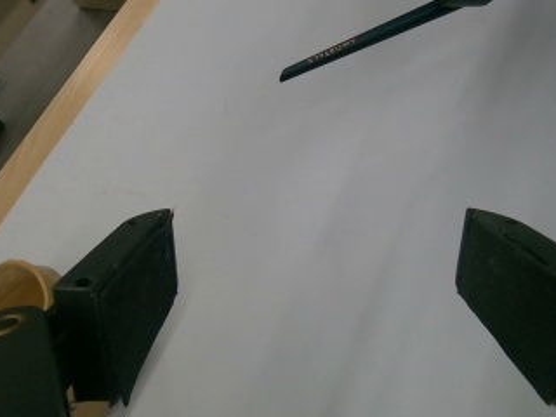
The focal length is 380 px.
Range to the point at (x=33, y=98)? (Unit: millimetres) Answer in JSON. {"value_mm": 1556}
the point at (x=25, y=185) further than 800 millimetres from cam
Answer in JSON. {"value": false}
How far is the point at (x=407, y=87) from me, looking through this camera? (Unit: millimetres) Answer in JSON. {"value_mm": 252}
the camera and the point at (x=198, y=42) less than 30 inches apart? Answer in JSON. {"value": true}
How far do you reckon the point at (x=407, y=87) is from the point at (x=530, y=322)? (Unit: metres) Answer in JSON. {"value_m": 0.209}
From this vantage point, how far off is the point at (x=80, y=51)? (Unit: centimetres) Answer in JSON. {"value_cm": 158.7}
